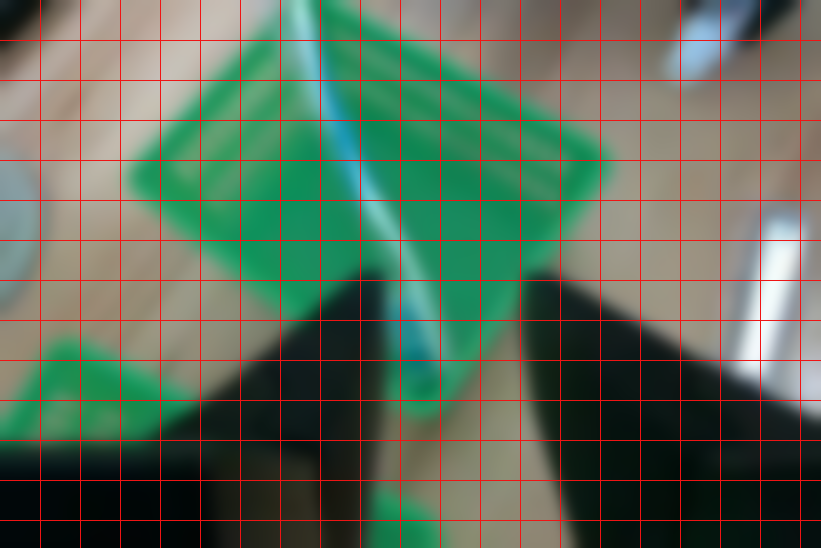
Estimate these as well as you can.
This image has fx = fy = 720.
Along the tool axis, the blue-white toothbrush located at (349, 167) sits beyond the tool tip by 171 millimetres.
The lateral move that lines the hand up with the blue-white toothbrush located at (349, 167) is 27 millimetres to the left.
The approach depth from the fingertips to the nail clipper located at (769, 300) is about 140 millimetres.
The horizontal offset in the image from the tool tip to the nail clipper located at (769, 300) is 130 millimetres to the right.
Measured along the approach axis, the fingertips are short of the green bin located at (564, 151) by 151 millimetres.
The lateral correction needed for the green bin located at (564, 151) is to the right.
